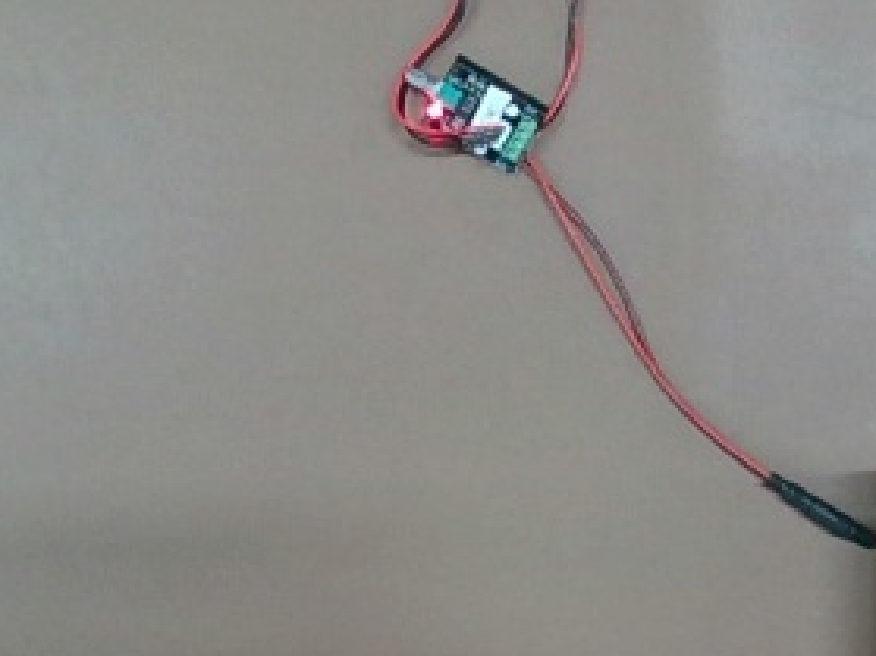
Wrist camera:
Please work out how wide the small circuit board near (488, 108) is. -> about 4.9 cm
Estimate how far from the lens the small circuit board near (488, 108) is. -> about 55.6 cm
